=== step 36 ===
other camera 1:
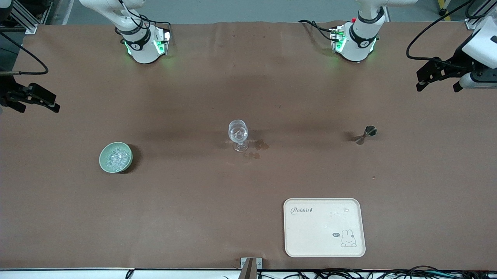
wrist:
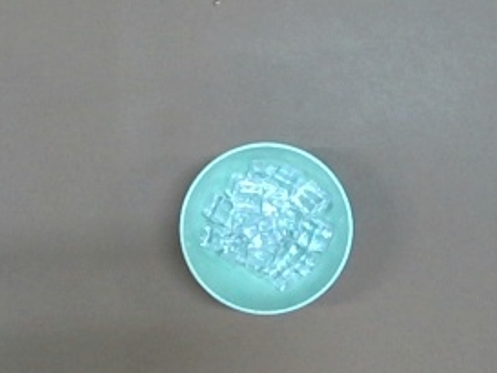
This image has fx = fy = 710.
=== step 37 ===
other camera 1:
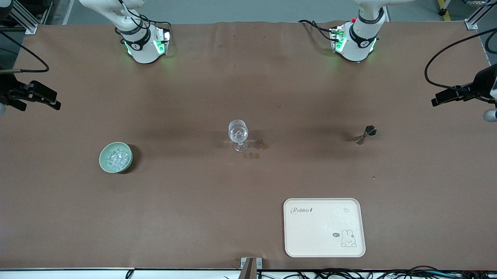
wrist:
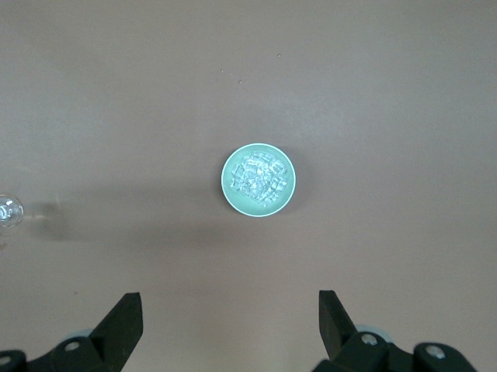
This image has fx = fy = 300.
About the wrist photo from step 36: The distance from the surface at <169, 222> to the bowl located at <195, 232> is 0.037 m.
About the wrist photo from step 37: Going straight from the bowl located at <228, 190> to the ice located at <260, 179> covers 0.063 m.
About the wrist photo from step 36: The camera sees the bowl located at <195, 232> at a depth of 0.571 m.
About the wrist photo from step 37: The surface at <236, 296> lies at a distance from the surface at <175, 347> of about 0.182 m.
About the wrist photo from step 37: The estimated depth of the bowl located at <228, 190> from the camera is 0.568 m.
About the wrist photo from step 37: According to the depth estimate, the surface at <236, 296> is 0.632 m from the camera.
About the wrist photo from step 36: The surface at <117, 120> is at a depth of 0.595 m.
